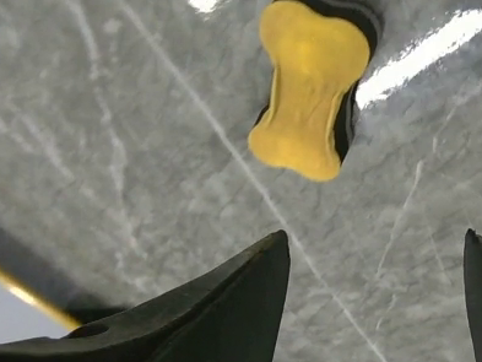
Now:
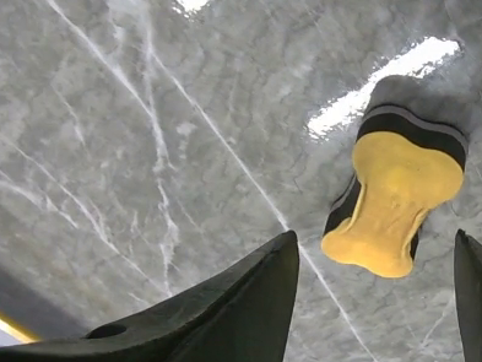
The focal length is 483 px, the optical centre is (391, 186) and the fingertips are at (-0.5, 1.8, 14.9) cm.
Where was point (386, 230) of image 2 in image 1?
[307, 121]
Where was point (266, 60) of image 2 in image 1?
out of view
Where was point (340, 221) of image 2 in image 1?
[262, 115]
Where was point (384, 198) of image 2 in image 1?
[299, 82]
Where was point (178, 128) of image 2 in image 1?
[105, 26]
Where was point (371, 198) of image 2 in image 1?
[285, 82]
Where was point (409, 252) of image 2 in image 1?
[333, 146]
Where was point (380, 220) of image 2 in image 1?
[300, 109]
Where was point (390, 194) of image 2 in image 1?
[303, 76]
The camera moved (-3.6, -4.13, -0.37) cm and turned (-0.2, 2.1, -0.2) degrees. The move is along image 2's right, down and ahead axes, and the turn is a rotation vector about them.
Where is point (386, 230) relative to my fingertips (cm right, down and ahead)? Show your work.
Same point in image 1: (307, 121)
Lens distortion: small
With the camera's turn undone = (307, 121) rotated by (0.2, -2.1, 0.2) degrees = (289, 118)
Shift in y = 118 − 230 = -112 px
Pixels from centre = 118 − 186 = -68 px
Depth = (focal length × move down − pixels from centre × move ahead) ÷ shift = (483 × (-4.13) − (-68) × (-0.37)) ÷ (-112) = (-1994.79 − 25.16) ÷ (-112) = -2019.95 ÷ (-112) = 18.0 cm
Right of the camera = (x − centre x) × depth ÷ focal length = (386 − 391) × 18.0 ÷ 483 = -0.2 cm
Down from the camera = (y − centre y) × depth ÷ focal length = (230 − 186) × 18.0 ÷ 483 = 1.6 cm
Offset = (right, down, depth) − fingertips = (-0.2, 1.6, 18.0) − (-0.5, 1.8, 14.9) = (0.3, -0.2, 3.1) cm
Between the fingers? no
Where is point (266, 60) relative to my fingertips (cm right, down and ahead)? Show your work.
Same point in image 1: out of view, so can't triangulate
Depth ≈ 16.0 cm
Right of the camera = (x − centre x) × depth ÷ focal length = (266 − 391) × 16.0 ÷ 483 = -4.1 cm
Down from the camera = (y − centre y) × depth ÷ focal length = (60 − 186) × 16.0 ÷ 483 = -4.2 cm
Offset = (right, down, depth) − fingertips = (-4.1, -4.2, 16.0) − (-0.5, 1.8, 14.9) = (-3.6, -6.0, 1.1) cm
Between the fingers? no
